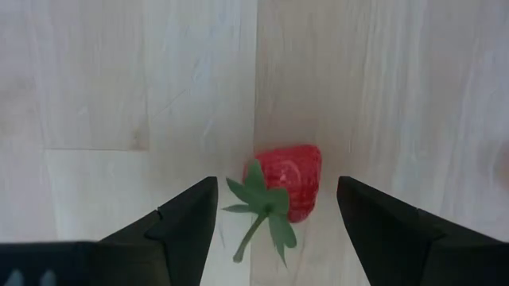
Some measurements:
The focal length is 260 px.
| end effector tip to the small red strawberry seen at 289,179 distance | 0.010 meters |
